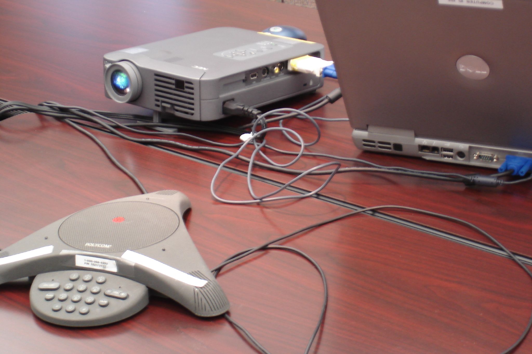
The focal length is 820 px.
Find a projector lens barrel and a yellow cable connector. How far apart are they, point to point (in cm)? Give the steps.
Projector lens barrel: at (123, 81), depth ≈ 104.8 cm
Yellow cable connector: at (308, 64), depth ≈ 109.8 cm
Offset in the image plane ≈ 24.3 cm
Depth offset = 109.8 - 104.8 = 5.0 cm
Total distance = √(offset in the image plane² + depth offset²) = √(24.3² + 5.0²) = 24.8 cm
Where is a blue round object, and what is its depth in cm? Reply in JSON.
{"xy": [286, 32], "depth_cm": 122.1}
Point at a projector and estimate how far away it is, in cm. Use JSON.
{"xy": [209, 71], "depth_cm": 100.9}
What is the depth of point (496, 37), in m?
0.816
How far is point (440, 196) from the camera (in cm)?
91.3
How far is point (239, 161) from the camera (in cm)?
98.1
